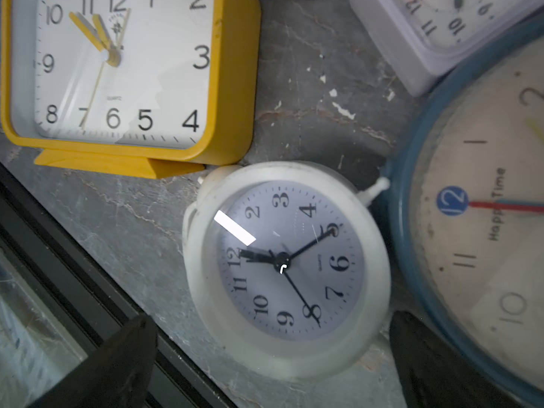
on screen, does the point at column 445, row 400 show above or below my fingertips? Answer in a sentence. In the image, the point at column 445, row 400 is below the fingertips.
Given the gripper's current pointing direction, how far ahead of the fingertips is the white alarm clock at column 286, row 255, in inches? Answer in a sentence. The forward distance from the fingertips along the approach axis to the white alarm clock at column 286, row 255 is 0.9 inches.
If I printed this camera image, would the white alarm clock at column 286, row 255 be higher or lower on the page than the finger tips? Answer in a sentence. The white alarm clock at column 286, row 255 is higher in the camera image.
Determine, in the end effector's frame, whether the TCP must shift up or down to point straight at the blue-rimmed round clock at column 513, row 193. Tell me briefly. The gripper should go up.
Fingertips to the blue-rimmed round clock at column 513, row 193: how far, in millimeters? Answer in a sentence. Distance from the claw tips to the blue-rimmed round clock at column 513, row 193 is estimated at 96 millimeters.
